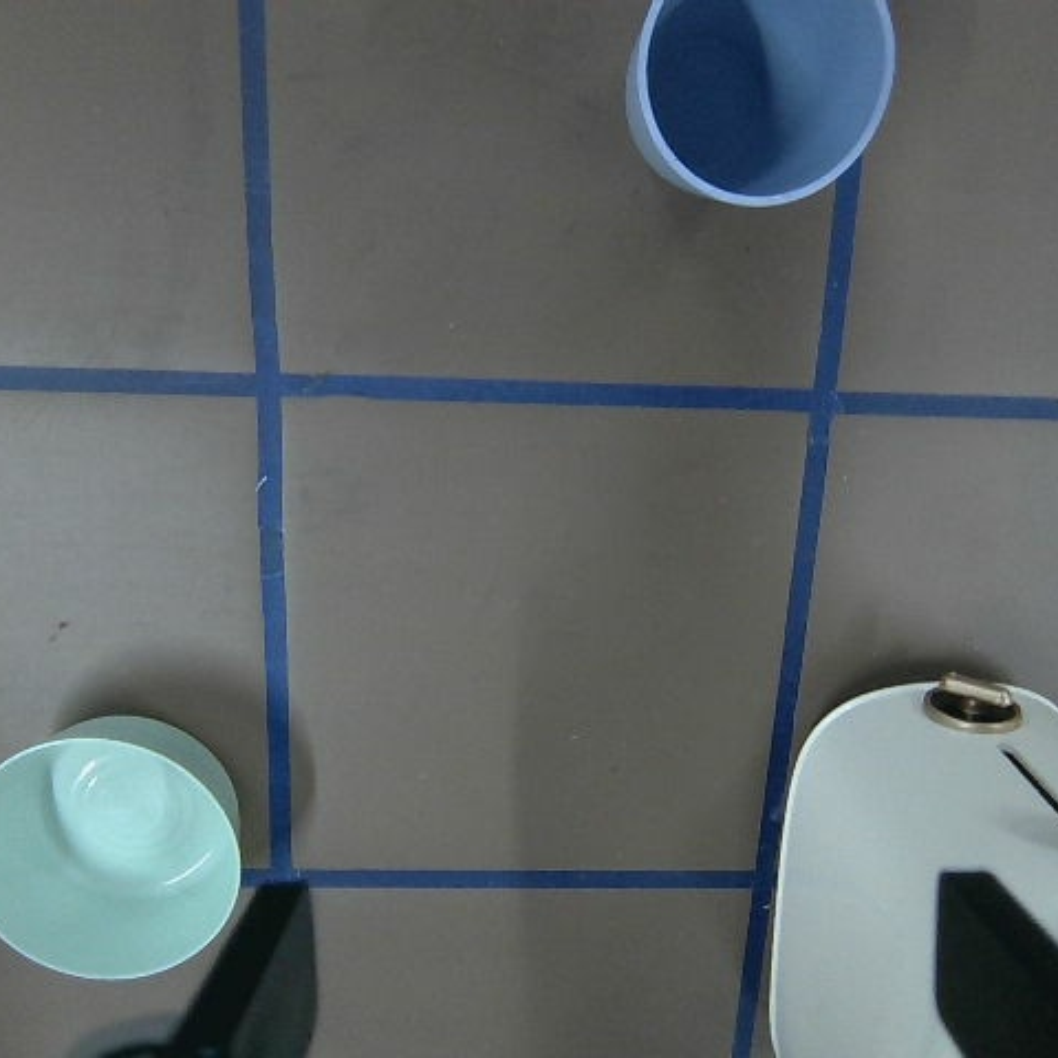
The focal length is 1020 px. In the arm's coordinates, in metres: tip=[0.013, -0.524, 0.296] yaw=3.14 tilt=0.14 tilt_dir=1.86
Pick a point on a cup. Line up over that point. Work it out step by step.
Cup: at (100, 838)
Going straight down, the gripper lands at: (543, 511)
Error right in the image ≈ -0.212 m
Error up in the image ≈ -0.154 m
Image right, in the arm's axes = (cos(yaw), sin(yaw)) = (cos(3.14), sin(3.14)) = (-1.000, 0.002)
Image up, in the arm's axes = (-sin(yaw), cos(yaw)) = (-0.002, -1.000)
Move = error right × image right + error up × image up = -0.212 × (-1.000, 0.002) + (-0.154) × (-0.002, -1.000) = (0.212, 0.154) m
Goal = tip + move = (0.013, -0.524) + (0.212, 0.154) = (0.225, -0.370) m
Length of the move = √(0.212² + 0.154²) = 0.262 m
Already lined up (within 0.02 m)? 0.262 ≥ 0.02, so no
